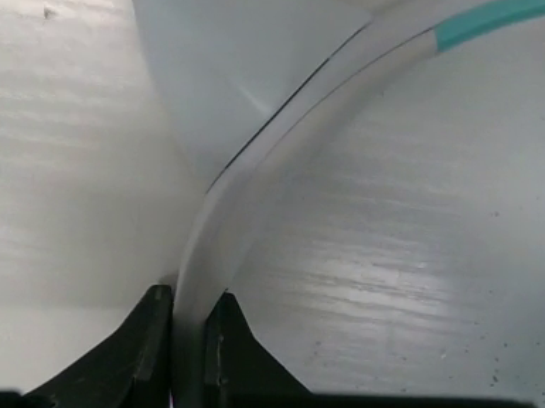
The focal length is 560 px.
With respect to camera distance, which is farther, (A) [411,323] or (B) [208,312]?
(A) [411,323]

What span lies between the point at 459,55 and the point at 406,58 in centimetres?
1.9

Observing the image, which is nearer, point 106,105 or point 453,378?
point 106,105

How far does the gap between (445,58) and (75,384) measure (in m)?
0.108

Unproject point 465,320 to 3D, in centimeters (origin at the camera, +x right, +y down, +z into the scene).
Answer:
(5.4, 3.3, 16.2)

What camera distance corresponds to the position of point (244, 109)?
0.127 m

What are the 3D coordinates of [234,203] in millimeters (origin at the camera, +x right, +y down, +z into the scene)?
(-9, 0, 133)

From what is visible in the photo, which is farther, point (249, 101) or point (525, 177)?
point (525, 177)

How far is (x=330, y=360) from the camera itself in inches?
6.34

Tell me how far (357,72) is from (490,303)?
81 millimetres

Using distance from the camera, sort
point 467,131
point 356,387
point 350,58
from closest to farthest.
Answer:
point 350,58, point 467,131, point 356,387

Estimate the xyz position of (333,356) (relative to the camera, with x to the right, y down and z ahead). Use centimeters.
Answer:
(1.7, 4.4, 16.1)

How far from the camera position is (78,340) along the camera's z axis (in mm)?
148

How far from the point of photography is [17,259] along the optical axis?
0.137m

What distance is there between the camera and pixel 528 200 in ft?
0.498

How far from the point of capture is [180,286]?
0.140 metres

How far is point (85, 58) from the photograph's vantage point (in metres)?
0.124

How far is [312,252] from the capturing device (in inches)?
5.84

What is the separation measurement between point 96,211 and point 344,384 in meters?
0.088

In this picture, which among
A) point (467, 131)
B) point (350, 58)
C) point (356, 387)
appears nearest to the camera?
point (350, 58)

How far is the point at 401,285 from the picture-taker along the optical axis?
6.12 inches

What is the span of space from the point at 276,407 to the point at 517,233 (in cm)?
13.7
